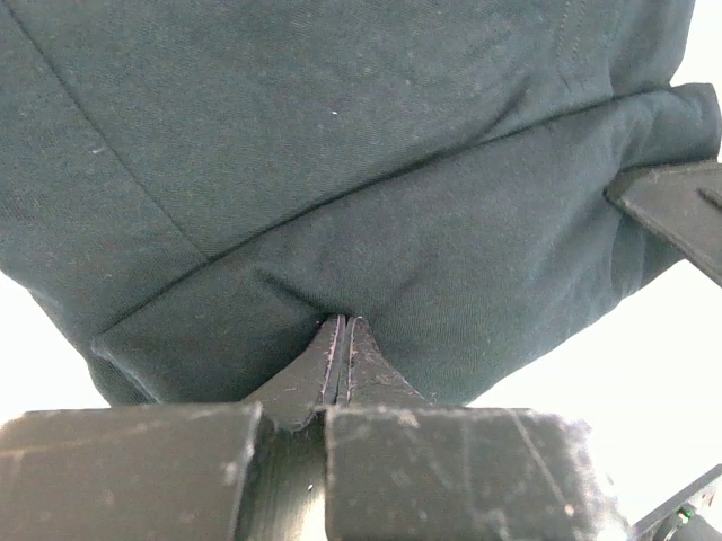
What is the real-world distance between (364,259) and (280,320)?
1.27 inches

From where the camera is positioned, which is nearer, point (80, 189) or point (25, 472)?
point (25, 472)

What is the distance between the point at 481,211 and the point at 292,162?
69mm

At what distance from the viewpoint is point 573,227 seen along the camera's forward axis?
19.0 cm

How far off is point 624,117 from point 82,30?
0.193 metres

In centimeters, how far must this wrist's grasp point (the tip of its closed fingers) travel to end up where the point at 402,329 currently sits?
2.0

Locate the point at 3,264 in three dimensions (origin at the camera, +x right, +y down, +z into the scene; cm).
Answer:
(-8.6, -0.3, 10.4)

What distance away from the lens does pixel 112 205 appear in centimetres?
10.9

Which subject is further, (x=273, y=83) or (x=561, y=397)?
(x=561, y=397)

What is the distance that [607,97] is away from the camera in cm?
18.4

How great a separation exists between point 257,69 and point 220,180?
0.031 metres

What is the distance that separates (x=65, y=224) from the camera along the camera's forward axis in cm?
10.5

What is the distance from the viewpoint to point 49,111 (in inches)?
3.85

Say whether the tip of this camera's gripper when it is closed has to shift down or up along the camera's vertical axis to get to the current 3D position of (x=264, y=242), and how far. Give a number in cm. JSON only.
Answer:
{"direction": "up", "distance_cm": 2.6}

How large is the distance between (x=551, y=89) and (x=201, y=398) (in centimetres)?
16.5

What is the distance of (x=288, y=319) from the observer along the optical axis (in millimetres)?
135

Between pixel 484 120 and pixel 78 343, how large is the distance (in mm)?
146

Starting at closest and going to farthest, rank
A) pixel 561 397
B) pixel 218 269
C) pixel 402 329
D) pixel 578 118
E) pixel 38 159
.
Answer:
pixel 38 159, pixel 218 269, pixel 402 329, pixel 578 118, pixel 561 397

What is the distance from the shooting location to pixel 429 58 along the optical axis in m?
0.137

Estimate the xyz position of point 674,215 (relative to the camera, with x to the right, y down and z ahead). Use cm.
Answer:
(13.2, -2.6, 18.6)

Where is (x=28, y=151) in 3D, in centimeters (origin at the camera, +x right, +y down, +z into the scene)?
(-7.6, -2.8, 9.8)

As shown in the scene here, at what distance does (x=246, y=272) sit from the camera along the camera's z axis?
0.412 feet

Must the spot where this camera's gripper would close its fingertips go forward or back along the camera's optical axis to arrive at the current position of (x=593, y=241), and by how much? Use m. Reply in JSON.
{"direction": "forward", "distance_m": 0.052}

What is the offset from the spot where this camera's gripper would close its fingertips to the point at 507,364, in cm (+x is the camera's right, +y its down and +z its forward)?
(6.6, 2.1, 3.6)

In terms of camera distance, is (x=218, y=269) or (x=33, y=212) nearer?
(x=33, y=212)

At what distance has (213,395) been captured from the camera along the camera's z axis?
13.4cm

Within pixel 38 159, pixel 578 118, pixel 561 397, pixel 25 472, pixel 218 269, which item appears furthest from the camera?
pixel 561 397
